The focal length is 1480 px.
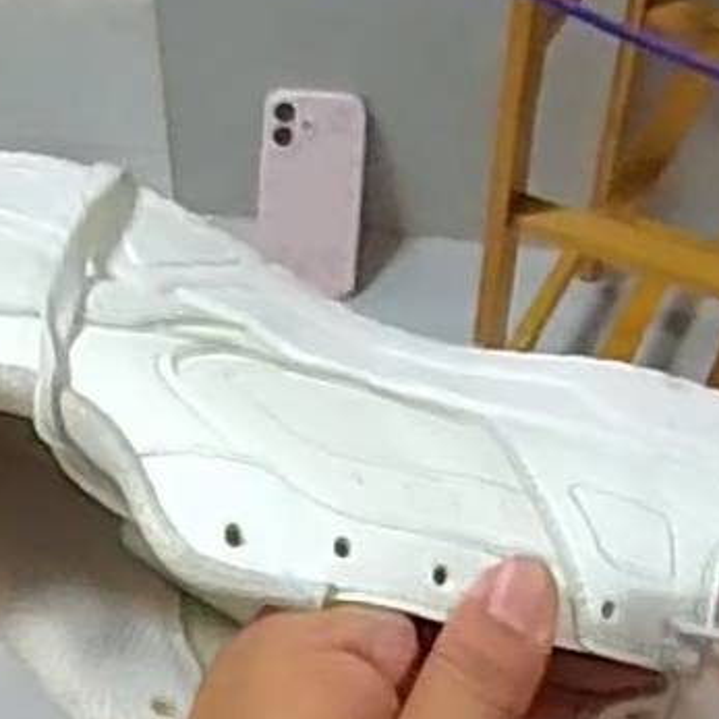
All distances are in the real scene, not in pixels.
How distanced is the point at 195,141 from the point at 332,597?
862 mm

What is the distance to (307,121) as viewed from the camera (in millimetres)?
1096

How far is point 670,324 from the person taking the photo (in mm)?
1129

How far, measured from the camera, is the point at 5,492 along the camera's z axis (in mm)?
373

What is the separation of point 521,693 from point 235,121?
86.0cm

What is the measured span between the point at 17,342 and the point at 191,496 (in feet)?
0.168

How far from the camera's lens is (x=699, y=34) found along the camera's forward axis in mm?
973

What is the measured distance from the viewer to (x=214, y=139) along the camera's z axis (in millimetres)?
1102

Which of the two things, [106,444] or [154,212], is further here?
[154,212]

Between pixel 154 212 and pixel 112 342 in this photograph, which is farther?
pixel 154 212

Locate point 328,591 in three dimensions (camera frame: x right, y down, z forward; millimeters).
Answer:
(-6, 43, 277)

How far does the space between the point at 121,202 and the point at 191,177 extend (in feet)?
2.530

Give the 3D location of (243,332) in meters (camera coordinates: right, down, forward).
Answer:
(-0.027, -0.006, 0.337)

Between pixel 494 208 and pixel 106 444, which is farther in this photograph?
pixel 494 208

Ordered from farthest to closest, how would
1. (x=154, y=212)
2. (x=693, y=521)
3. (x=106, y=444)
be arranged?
(x=154, y=212), (x=693, y=521), (x=106, y=444)

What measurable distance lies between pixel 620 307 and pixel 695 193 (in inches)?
3.90

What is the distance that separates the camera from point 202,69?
1.074 meters

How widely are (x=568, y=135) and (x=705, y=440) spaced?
0.856 m

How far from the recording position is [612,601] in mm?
302

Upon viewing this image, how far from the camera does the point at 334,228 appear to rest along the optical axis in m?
1.115

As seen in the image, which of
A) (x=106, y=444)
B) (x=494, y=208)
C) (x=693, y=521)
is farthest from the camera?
(x=494, y=208)

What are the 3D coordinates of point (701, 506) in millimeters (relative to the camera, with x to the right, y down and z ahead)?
(72, 31, 321)

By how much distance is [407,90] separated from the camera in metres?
1.136
